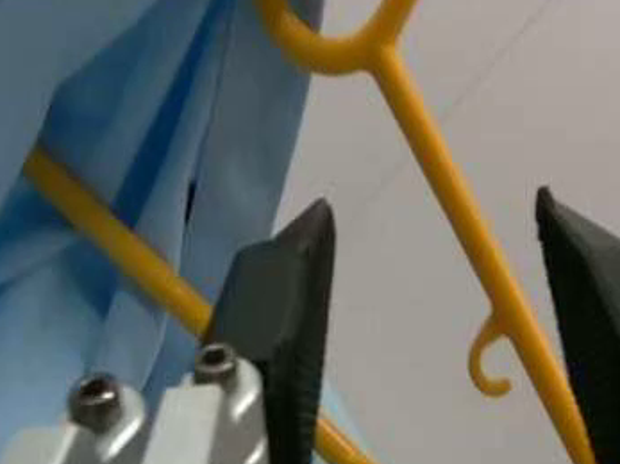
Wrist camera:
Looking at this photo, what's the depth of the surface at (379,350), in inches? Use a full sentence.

The camera depth at the surface at (379,350) is 24.8 in.

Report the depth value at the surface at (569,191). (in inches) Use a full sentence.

The surface at (569,191) sits 25.4 in from the camera.

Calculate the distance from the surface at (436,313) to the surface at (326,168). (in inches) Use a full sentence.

The real-world distance between the surface at (436,313) and the surface at (326,168) is approximately 7.1 in.

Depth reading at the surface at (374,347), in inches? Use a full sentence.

Measured from the camera, the surface at (374,347) is 24.8 in away.

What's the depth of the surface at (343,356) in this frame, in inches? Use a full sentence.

The surface at (343,356) lies at roughly 24.9 in from the camera.

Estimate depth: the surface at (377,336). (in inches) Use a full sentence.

The picture puts the surface at (377,336) at a depth of 24.9 in.

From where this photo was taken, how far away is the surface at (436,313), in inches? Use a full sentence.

In camera coordinates, the surface at (436,313) has a depth of 24.9 in.

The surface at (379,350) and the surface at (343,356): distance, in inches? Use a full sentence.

The surface at (379,350) and the surface at (343,356) are 1.6 in apart.

